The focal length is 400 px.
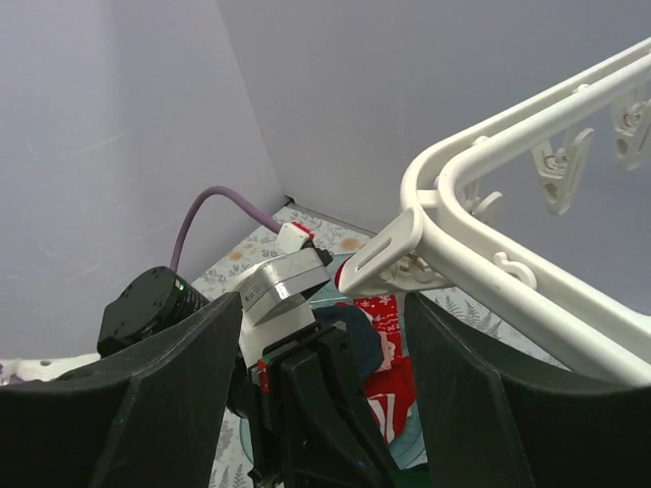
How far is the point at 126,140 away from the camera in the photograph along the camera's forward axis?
0.71m

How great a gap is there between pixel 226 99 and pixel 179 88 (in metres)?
0.11

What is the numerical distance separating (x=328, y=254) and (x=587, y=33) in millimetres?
409

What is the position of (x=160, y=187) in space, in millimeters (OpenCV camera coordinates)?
(-327, -120, 785)

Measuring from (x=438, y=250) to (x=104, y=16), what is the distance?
73.3 centimetres

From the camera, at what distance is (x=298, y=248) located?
24.6 cm

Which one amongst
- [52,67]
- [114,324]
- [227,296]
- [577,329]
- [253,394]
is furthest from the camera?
[52,67]

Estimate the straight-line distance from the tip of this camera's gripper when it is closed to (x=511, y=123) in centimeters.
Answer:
10.8

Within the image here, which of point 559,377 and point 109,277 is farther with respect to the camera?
point 109,277

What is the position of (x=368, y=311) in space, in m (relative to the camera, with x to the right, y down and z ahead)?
(0.074, 0.109, 0.690)

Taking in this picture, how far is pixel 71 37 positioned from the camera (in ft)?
1.98

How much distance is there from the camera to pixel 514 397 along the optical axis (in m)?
0.06

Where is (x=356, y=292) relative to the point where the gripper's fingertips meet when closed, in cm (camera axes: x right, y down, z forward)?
(1.3, -0.3, 0.0)

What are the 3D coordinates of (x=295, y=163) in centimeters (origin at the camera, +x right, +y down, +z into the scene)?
(-7.0, -19.7, 92.2)

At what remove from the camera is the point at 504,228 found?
65.0 cm

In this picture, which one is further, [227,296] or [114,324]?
[114,324]

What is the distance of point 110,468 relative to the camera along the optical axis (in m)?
0.06

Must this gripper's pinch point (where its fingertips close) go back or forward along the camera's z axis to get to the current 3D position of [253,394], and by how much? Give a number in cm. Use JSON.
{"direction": "forward", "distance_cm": 9.0}

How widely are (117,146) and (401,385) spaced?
2.032ft

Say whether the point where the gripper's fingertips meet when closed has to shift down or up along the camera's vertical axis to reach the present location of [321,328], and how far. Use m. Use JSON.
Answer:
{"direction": "down", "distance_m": 0.034}

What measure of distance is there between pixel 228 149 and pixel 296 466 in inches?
29.48

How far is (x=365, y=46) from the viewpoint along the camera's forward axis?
615 millimetres

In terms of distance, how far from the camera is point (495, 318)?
0.64 meters

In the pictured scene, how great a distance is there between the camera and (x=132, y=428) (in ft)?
0.22

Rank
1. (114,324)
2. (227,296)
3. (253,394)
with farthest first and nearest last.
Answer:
1. (114,324)
2. (253,394)
3. (227,296)

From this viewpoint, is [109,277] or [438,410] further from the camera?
[109,277]

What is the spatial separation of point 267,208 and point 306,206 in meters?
0.10
